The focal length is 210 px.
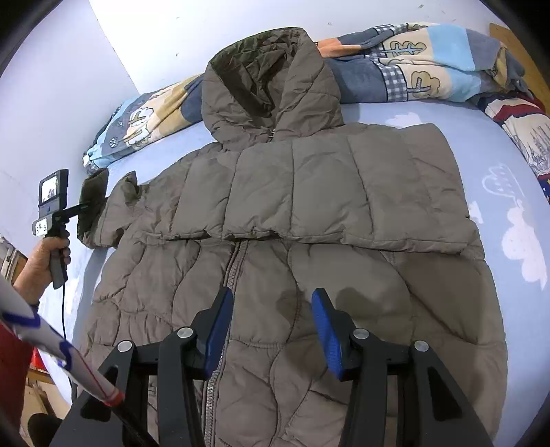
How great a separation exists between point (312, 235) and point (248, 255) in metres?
0.06

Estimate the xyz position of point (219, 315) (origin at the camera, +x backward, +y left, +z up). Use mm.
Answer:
(-84, 22, -33)

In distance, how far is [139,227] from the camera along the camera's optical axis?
25.8 centimetres

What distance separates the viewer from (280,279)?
0.582 ft

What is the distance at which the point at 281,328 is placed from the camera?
0.15 m

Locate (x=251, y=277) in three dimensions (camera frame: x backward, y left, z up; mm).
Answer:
(-185, 18, -35)

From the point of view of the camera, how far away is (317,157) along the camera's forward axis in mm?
218

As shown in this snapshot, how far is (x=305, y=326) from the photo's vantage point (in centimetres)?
15.1

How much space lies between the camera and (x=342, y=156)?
0.21 meters

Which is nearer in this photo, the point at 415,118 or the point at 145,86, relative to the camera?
the point at 415,118

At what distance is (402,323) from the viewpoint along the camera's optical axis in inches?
5.08

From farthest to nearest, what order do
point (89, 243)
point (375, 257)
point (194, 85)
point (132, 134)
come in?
point (132, 134) → point (194, 85) → point (89, 243) → point (375, 257)

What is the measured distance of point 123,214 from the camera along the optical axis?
281 millimetres

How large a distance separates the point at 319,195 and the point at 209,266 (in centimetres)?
12.6

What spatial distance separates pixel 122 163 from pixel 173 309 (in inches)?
28.57

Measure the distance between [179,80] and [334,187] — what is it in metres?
1.14

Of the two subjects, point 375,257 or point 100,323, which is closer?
point 375,257
